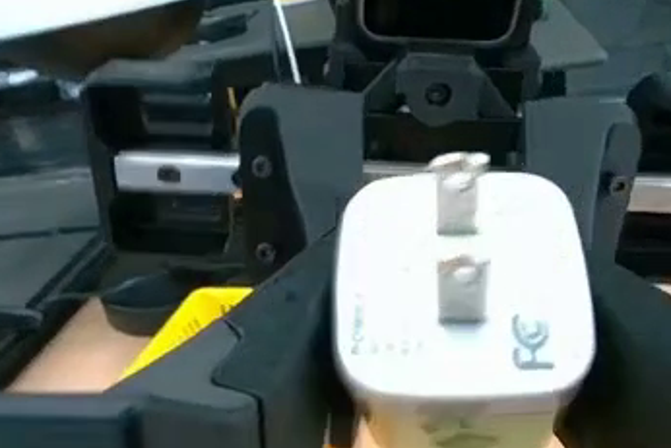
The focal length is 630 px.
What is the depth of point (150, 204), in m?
0.180
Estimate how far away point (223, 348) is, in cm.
6.8
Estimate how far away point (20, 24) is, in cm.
43.6
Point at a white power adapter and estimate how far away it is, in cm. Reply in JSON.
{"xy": [464, 322], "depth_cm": 8.0}
